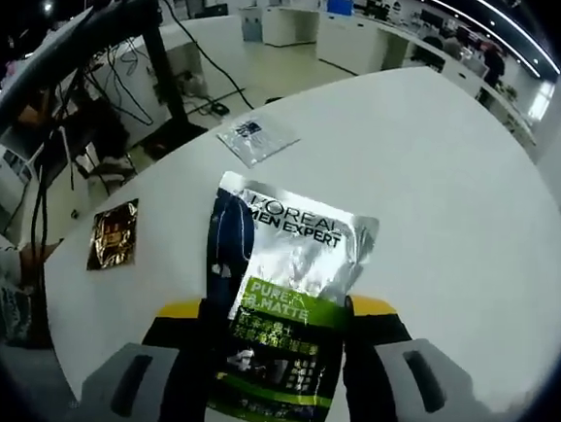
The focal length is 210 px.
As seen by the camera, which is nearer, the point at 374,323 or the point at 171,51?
the point at 374,323

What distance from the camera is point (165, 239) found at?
0.447 ft

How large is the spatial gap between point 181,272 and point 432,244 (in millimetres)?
194

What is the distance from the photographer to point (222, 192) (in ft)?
0.52

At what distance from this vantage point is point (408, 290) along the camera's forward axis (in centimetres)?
11.8

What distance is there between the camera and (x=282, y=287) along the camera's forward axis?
0.12m

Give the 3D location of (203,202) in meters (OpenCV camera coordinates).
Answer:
(-0.060, -0.006, 0.153)

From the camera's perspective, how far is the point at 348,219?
0.14 metres

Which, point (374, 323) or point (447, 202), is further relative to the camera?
point (447, 202)

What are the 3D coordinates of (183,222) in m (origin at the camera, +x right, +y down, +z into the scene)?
(-0.073, 0.009, 0.144)

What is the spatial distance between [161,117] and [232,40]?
2.682 feet

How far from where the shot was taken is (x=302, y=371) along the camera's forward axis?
9.1 cm

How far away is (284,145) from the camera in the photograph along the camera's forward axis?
0.19 meters

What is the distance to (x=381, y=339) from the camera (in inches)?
2.53

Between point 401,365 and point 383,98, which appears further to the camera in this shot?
point 383,98

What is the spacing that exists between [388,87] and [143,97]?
1.49m

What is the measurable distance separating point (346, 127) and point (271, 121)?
0.08 metres

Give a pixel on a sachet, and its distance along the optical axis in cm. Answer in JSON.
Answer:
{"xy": [283, 301], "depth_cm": 11.5}
